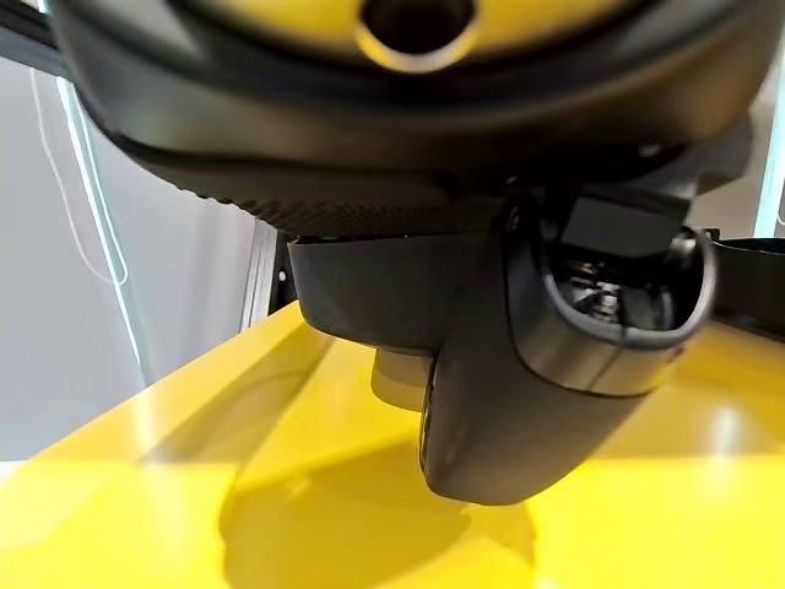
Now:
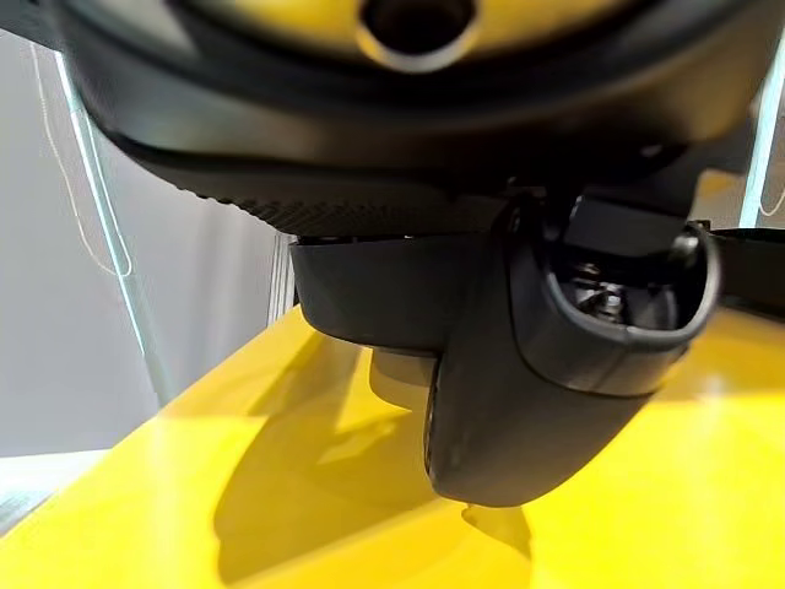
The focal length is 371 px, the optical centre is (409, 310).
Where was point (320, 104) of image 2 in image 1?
on the gripper
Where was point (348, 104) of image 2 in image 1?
on the gripper
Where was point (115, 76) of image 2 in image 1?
on the gripper
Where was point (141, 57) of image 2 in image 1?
on the gripper
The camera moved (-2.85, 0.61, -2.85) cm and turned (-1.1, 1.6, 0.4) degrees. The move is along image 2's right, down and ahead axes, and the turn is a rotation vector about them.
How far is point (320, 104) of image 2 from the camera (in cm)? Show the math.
Same point in image 1: it moves with the camera, so can't triangulate
Depth ~ 4.8 cm
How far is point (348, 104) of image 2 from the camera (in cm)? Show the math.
Same point in image 1: it moves with the camera, so can't triangulate
Depth ~ 4.8 cm
